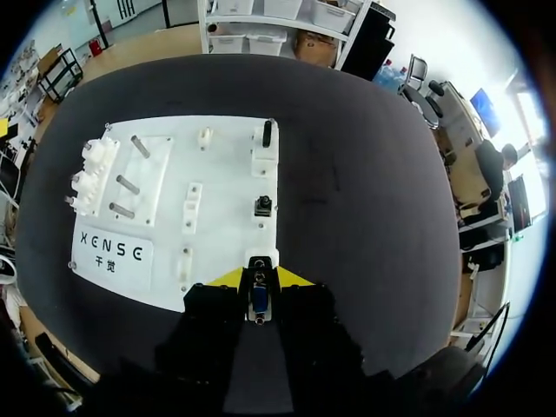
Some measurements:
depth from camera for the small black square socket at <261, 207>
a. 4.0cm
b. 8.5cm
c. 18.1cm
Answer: c. 18.1cm
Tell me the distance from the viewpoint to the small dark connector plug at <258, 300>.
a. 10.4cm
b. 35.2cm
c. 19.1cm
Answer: a. 10.4cm
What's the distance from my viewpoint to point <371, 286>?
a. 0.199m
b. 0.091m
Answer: a. 0.199m
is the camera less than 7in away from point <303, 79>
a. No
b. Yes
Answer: a. No
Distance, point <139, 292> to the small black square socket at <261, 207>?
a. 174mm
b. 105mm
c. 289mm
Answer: a. 174mm
